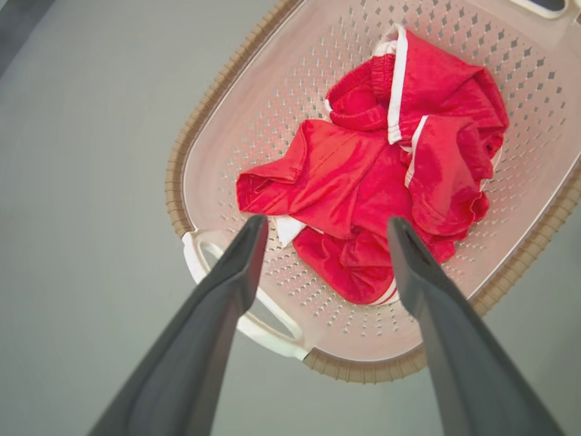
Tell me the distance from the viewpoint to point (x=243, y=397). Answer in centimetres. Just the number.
36.6
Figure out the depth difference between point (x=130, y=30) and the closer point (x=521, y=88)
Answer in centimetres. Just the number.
22.7
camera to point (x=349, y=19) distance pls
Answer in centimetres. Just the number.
26.0
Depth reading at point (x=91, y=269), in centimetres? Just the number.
43.8
